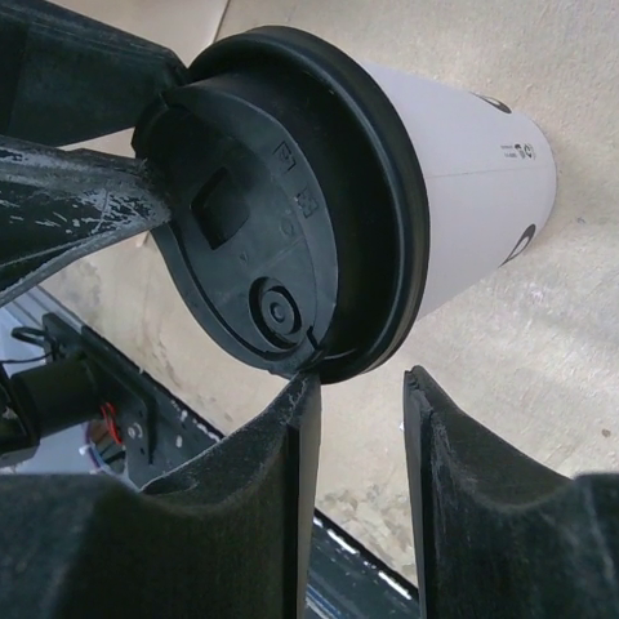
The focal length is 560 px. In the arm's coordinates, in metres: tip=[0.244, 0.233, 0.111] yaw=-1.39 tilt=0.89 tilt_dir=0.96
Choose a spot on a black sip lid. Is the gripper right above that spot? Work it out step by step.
Black sip lid: pixel (272, 142)
Spot straight below the gripper: (536, 297)
Offset right in the picture: about -0.002 m
Offset up in the picture: about 0.060 m
Picture right, in the arm's axes = (cos(yaw), sin(yaw)) = (cos(-1.39), sin(-1.39)) = (0.180, -0.984)
Picture up, in the arm's axes = (-sin(yaw), cos(yaw)) = (0.984, 0.180)
Move = offset right * picture right + offset up * picture up = -0.002 * (0.180, -0.984) + 0.060 * (0.984, 0.180) = (0.059, 0.013) m
New position = tip + move = (0.244, 0.233) + (0.059, 0.013) = (0.303, 0.246) m
Distance to move = sqrt(0.059^2 + 0.013^2) = 0.060 m
Lined up (within 0.02 m)? 0.060 >= 0.02, so no
